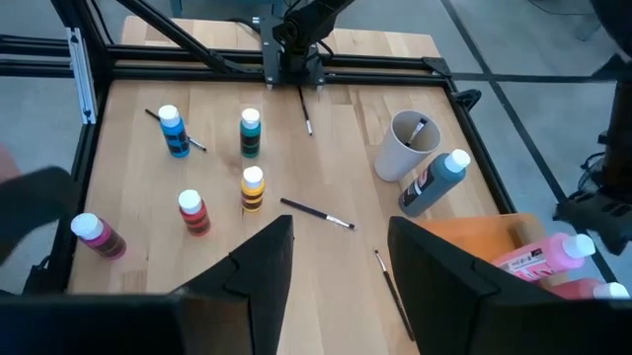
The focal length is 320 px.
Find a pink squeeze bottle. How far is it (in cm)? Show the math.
Pixel: (554, 255)
Endpoints: (539, 240), (549, 274)
Apparent size = sqrt((549 - 539)^2 + (274 - 240)^2) = 35 px
Physical size ≈ 4.7 cm
Depth = focal length * physical size / apparent size = 320 * 4.7 / 35 = 43.0 cm
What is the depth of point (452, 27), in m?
2.455
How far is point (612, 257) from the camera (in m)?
1.658
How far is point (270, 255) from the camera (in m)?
0.075
